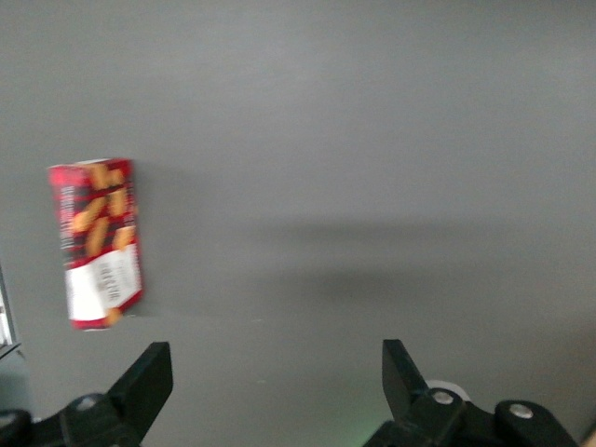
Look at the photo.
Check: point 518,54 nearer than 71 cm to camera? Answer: yes
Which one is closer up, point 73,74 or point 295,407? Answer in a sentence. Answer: Point 73,74 is closer to the camera.
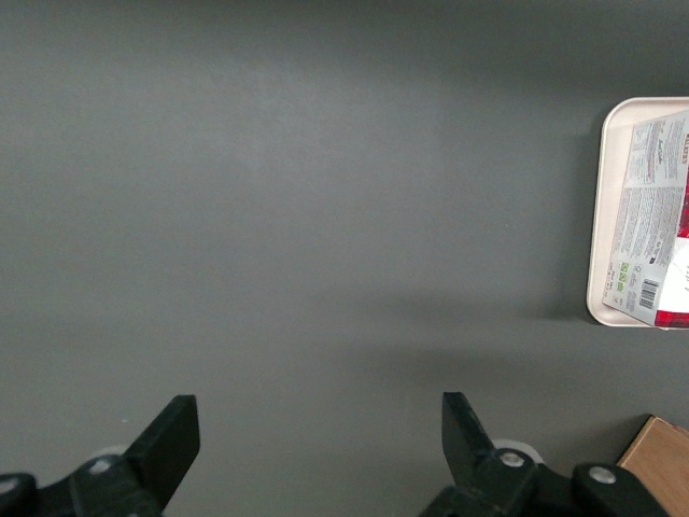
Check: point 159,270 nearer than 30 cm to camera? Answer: no
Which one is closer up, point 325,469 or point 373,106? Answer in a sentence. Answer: Point 373,106 is closer to the camera.
